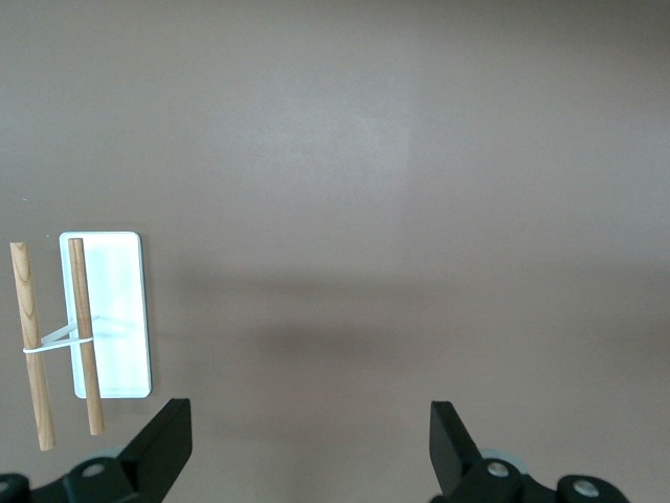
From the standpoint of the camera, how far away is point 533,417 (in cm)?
60.9

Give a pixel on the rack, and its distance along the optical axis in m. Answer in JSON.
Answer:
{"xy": [118, 315], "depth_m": 0.563}

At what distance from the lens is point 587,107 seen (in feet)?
1.782

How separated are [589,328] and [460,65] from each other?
418 mm

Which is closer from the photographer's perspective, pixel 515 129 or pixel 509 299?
pixel 515 129

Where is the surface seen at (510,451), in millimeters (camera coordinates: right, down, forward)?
(263, 298, 616)

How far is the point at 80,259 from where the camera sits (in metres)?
0.455

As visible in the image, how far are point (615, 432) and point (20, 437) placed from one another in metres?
0.891

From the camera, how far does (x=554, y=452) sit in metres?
0.618

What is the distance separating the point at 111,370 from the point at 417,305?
0.446 meters

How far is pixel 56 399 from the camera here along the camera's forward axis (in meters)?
0.584

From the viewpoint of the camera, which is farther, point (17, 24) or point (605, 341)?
point (605, 341)

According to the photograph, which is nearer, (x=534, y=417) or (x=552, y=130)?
(x=552, y=130)

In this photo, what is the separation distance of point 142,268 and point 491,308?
1.621ft

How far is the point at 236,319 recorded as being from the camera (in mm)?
574

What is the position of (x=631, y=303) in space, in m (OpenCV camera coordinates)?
(0.428, 0.069, 0.586)

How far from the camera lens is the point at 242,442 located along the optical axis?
60.2cm

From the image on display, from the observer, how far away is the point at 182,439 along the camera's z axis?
0.144 meters
